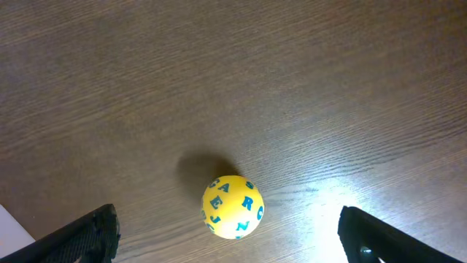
Find the true width of the yellow ball @ [232, 204].

About 62 mm

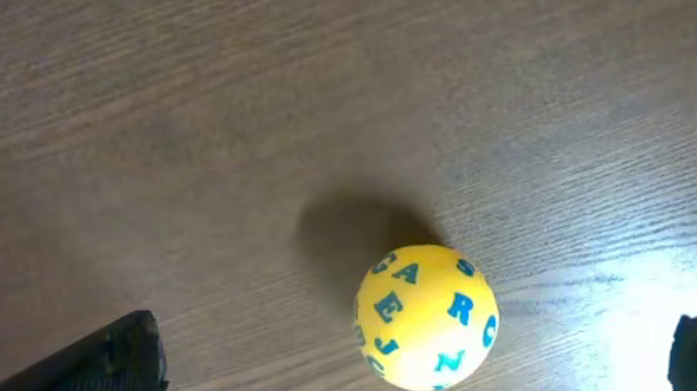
Find the true width of the yellow lettered ball @ [425, 311].

About 63 mm

